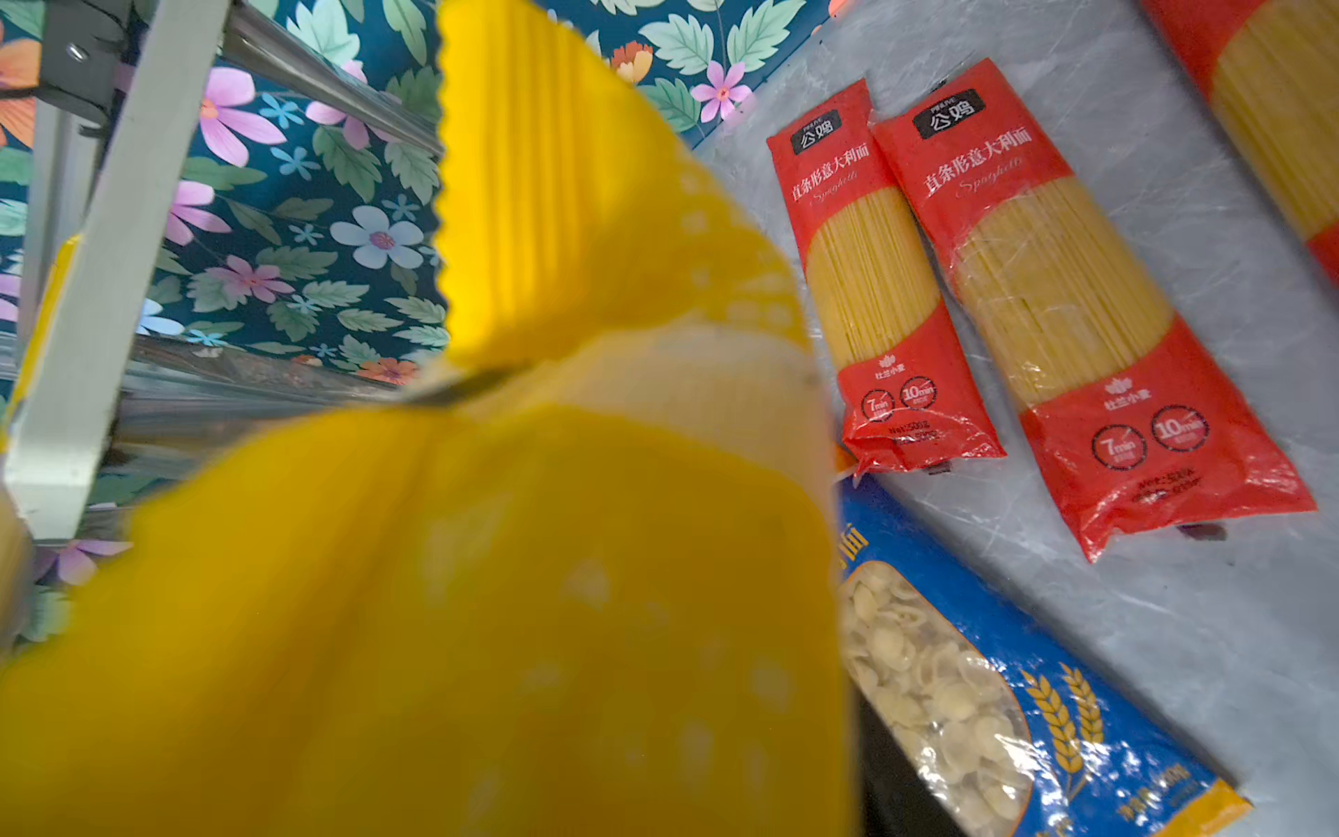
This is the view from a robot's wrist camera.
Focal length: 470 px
From one end to the other, the red short-pasta bag at (918, 423) is roughly 10.9 in.
The distance from the camera to the orecchiette bag at (1034, 751) is 9.0 in.
The red pack at (1155, 451) is at a depth of 8.9 in.
